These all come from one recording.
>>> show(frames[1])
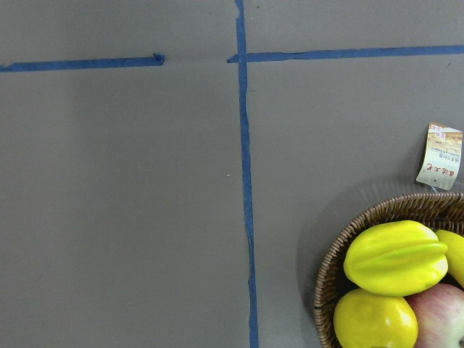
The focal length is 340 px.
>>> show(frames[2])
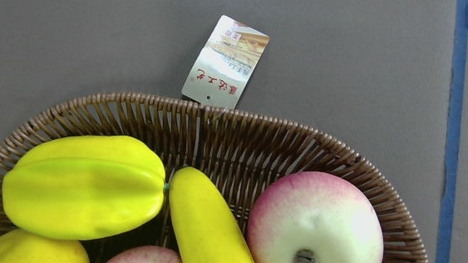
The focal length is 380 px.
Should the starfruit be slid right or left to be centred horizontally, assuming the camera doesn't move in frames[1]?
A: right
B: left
B
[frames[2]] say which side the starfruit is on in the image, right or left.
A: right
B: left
B
